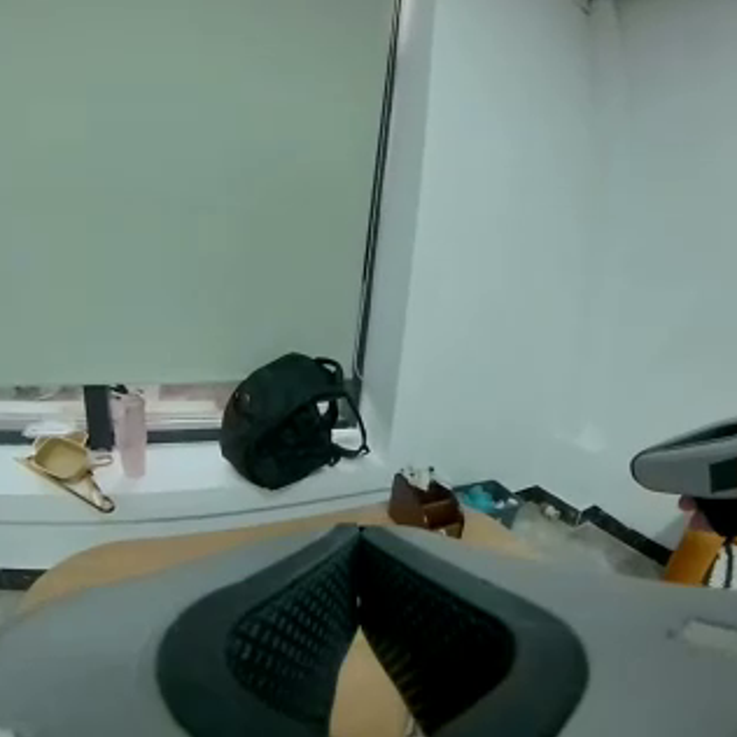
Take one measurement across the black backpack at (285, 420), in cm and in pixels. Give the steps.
True size ≈ 34.5 cm
Opposite edges: (264, 366), (307, 475)
Apparent size = √((307 - 264)² + (475 - 366)²) = 117 px
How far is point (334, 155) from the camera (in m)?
1.081
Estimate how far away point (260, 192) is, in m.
1.014
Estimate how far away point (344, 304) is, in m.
1.228
